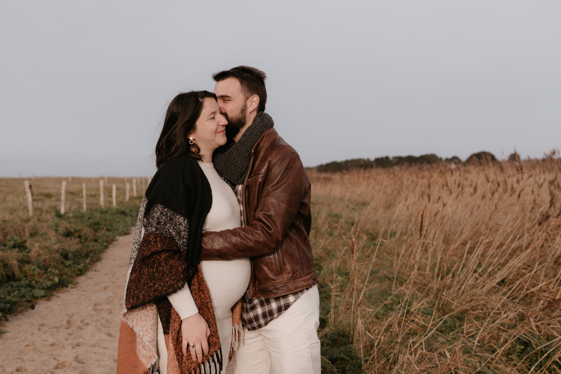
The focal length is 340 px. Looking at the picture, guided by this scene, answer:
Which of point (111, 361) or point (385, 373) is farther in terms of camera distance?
point (111, 361)

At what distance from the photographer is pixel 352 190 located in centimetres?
1201

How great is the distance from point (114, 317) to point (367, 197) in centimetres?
739

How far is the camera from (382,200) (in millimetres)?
8572

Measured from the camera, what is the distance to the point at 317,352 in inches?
76.4

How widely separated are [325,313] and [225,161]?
110 inches

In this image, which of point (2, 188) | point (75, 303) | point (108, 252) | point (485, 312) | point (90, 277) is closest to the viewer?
point (485, 312)

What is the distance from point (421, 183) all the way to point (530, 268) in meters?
4.04

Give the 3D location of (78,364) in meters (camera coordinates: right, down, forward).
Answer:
(-2.23, 1.95, 3.69)

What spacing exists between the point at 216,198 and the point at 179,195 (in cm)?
25

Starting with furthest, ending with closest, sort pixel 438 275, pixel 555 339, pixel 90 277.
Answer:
pixel 90 277 > pixel 438 275 > pixel 555 339

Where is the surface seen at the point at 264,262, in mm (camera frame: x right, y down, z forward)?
(-93, 424, 1908)

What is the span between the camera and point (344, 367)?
10.5 feet

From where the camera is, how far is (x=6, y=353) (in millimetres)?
3894

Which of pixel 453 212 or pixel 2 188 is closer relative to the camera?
pixel 453 212

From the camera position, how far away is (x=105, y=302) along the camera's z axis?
5653 mm

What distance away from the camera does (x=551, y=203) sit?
3.40m

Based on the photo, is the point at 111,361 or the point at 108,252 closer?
the point at 111,361

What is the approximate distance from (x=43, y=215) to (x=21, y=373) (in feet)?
26.4

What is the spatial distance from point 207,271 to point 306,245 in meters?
0.63

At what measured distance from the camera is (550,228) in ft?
11.7

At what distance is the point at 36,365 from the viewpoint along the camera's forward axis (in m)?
3.65

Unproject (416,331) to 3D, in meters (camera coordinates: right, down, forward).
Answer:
(1.32, 1.41, 3.36)
